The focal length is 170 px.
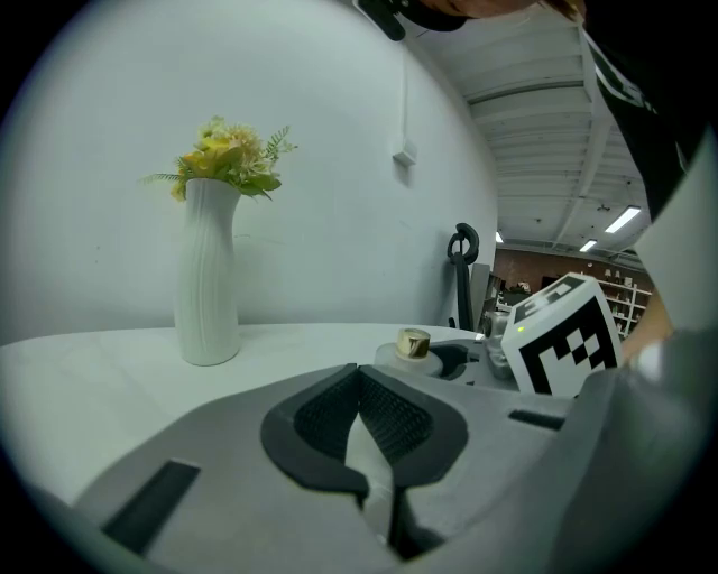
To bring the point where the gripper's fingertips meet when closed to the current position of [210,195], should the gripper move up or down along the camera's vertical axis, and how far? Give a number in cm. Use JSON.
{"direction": "up", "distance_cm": 15.5}

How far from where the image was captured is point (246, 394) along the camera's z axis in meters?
0.065

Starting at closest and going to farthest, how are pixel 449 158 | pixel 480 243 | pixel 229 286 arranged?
pixel 229 286 < pixel 449 158 < pixel 480 243

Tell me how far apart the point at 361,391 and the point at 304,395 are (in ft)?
0.138

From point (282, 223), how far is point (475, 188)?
1394 millimetres

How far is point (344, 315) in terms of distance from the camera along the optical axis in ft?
1.573

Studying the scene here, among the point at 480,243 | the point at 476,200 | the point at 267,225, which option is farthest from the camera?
the point at 480,243

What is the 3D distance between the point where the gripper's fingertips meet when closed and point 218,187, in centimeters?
23.2

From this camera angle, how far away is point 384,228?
0.527m

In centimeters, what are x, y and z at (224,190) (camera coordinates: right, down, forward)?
(-15.0, -10.8, 14.6)

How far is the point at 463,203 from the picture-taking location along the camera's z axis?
0.904 meters

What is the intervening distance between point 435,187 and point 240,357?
926 mm

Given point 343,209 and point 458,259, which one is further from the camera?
point 458,259

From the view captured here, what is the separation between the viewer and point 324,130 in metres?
0.350

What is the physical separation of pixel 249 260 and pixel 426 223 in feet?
2.204

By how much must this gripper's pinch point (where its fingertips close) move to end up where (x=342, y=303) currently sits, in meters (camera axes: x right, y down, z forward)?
(-0.051, -0.005, 0.358)

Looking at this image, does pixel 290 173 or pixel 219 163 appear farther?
pixel 290 173

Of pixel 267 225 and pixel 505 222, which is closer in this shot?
pixel 267 225

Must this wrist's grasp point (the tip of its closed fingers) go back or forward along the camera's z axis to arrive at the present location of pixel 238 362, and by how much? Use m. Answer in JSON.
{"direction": "forward", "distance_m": 0.089}

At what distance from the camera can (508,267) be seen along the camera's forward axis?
3.908 m

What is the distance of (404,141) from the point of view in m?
0.468

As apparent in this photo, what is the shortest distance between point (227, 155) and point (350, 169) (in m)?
0.367

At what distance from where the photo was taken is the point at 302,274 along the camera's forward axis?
385 mm

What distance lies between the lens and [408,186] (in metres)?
0.580

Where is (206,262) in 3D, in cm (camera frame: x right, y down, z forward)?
(-17.5, -2.7, 15.6)

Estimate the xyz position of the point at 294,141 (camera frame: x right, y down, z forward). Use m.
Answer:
(-0.150, -0.341, 0.313)

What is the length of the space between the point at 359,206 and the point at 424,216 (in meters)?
0.352
